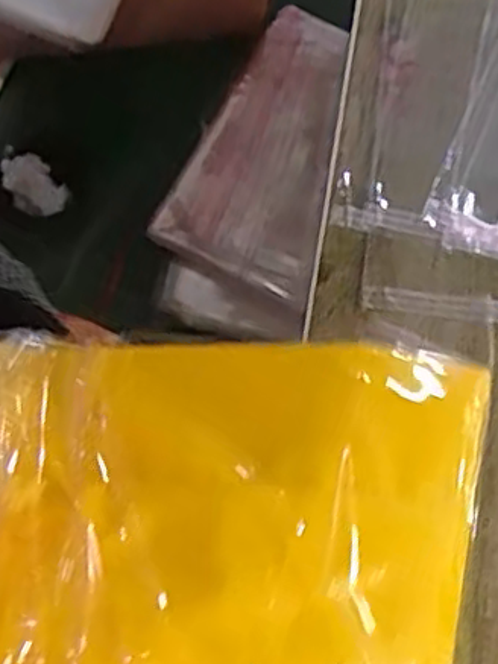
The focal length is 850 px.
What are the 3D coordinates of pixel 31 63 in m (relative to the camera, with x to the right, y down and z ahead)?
(-0.261, -0.311, 1.123)

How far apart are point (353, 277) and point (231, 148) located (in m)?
0.586

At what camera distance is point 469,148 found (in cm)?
52.4

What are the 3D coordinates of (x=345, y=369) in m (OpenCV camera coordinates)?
(0.040, 0.017, 0.354)

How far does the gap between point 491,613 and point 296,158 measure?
71.3cm

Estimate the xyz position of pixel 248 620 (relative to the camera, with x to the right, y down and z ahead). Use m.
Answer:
(0.000, 0.107, 0.304)

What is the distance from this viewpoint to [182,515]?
1.065 feet

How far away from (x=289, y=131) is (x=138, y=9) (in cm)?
21.7

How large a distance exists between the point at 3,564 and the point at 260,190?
750 mm

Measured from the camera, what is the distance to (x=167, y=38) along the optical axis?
3.595ft

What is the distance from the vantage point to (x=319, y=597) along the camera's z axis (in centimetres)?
30.8

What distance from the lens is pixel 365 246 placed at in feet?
1.641

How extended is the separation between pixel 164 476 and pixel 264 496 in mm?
41

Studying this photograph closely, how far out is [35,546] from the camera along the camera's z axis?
32.4 cm

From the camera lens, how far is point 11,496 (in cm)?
34.2

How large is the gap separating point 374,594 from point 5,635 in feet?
0.455

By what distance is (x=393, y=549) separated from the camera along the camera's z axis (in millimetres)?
319

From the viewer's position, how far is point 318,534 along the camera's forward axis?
0.318 m
